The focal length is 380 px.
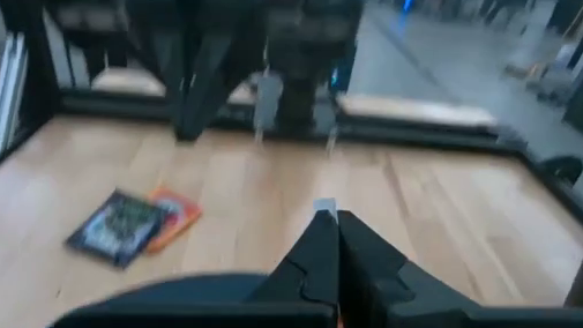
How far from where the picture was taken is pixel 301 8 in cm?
22.3

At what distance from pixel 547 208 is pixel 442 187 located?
0.139 m

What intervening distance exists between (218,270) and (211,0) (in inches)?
9.17

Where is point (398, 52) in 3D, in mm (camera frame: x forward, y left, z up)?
(3990, -1135, 1178)

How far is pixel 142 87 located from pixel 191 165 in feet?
0.731

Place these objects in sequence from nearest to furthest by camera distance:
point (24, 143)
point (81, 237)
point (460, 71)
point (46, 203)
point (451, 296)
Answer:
point (451, 296), point (81, 237), point (46, 203), point (24, 143), point (460, 71)

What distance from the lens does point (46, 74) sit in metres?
0.502

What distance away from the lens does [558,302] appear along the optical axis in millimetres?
359

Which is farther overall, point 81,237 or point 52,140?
point 52,140

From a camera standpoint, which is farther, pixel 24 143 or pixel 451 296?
pixel 24 143

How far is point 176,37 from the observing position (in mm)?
197

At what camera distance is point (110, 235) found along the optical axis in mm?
348

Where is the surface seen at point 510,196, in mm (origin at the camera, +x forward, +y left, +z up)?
(506, -298, -45)

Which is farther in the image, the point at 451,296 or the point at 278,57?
the point at 278,57

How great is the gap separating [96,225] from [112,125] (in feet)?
0.723

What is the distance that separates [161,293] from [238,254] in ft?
0.261

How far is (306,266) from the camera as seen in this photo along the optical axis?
0.237 ft

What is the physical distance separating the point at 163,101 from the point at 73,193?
212 mm

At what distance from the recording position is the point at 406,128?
60.6 cm

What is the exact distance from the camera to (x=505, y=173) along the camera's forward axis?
1.822 ft

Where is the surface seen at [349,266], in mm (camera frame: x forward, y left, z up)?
(81, -12, -22)

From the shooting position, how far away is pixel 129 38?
0.233m

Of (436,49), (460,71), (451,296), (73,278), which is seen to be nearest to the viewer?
(451,296)
